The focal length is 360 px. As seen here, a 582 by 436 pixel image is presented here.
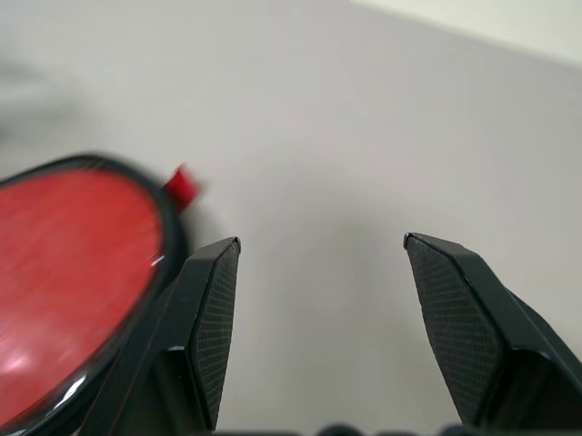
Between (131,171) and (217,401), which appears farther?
(131,171)

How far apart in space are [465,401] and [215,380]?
0.05 m

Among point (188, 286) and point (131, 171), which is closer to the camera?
point (188, 286)

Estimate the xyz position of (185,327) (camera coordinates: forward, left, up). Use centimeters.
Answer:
(6.3, 1.8, -1.9)

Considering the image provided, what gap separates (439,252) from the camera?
0.08 meters

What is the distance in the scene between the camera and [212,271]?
0.08 m

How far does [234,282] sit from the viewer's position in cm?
9.4

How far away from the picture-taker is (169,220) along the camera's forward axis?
208 millimetres

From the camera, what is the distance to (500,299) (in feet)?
0.22

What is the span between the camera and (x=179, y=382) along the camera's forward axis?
62mm

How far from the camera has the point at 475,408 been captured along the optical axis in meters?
0.07

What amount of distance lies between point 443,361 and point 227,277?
2.08 inches

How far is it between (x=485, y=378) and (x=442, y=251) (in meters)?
0.03

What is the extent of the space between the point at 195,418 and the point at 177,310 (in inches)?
0.80

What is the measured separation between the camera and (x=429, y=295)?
0.09m

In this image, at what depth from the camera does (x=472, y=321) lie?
68 millimetres

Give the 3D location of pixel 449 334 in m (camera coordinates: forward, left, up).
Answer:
(0.077, -0.035, -0.025)

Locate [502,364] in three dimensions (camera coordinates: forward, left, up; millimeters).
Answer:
(61, -37, -25)
